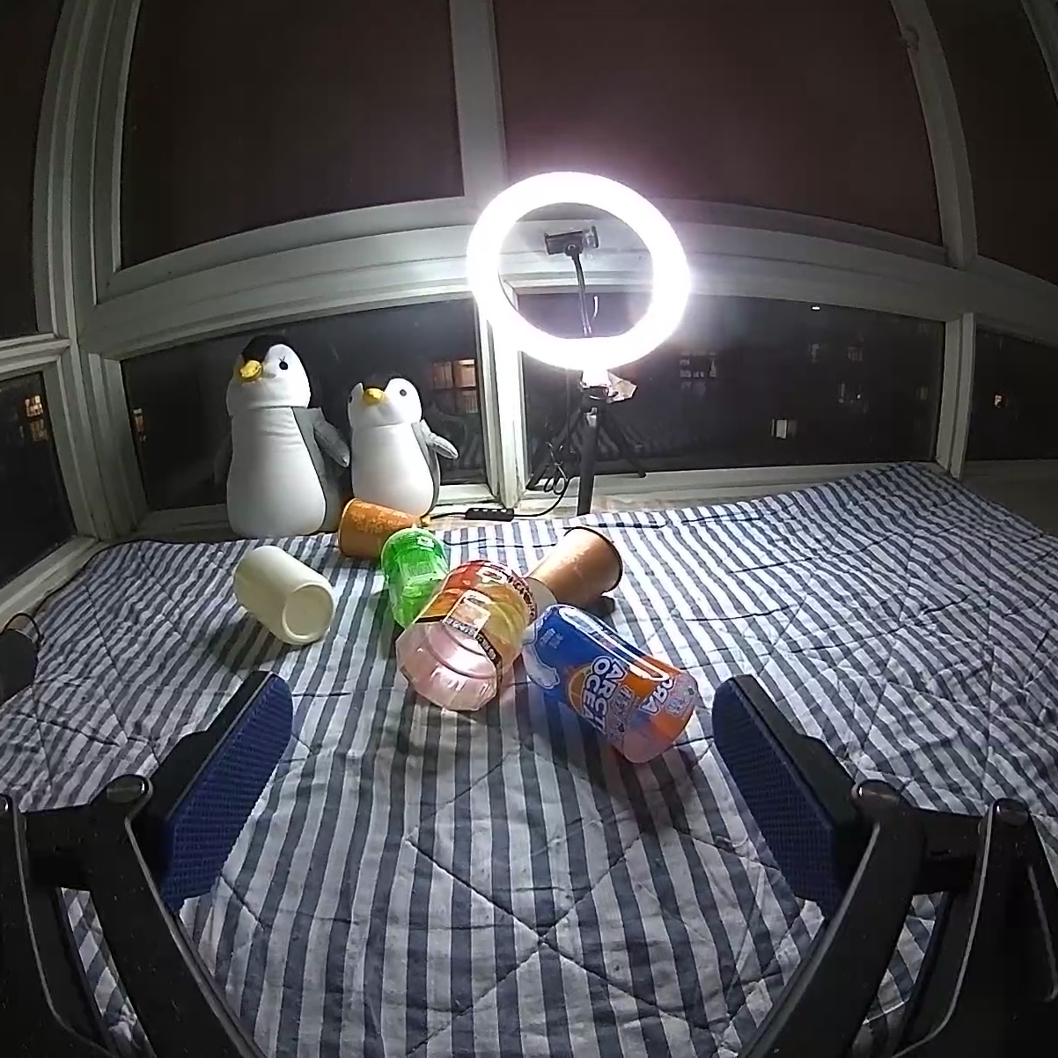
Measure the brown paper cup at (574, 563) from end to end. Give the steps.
Actual span: about 6.5 cm
Endpoints: (556, 546), (606, 593)
Span in pixels = sqrt((606 - 556)^2 + (593 - 546)^2) = 69 px
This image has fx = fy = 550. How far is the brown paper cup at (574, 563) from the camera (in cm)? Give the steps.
Depth = focal length * actual span / span in pixels = 550 * 6.5 / 69 = 51.8 cm
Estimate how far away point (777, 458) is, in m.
0.876
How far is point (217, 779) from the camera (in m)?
0.078
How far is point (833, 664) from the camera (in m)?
0.390
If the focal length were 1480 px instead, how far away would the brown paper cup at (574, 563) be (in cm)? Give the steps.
Depth = focal length * actual span / span in pixels = 1480 * 6.5 / 69 = 139.4 cm
